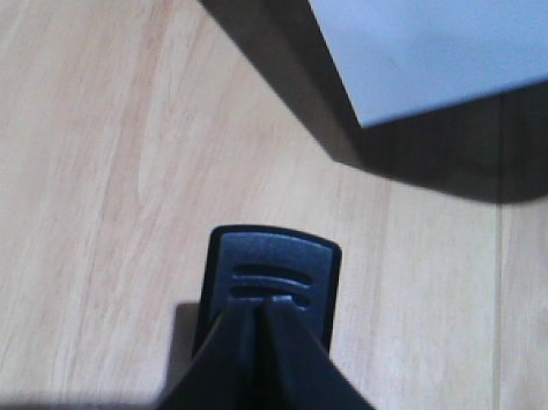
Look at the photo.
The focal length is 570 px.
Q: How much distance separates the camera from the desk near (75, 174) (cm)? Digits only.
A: 22.6
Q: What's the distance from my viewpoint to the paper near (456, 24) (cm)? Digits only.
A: 18.5
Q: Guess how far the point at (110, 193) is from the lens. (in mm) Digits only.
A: 225
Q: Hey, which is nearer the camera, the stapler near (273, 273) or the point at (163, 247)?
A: stapler near (273, 273)
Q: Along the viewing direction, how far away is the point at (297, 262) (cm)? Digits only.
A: 12.5
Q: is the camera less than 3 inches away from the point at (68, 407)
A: no
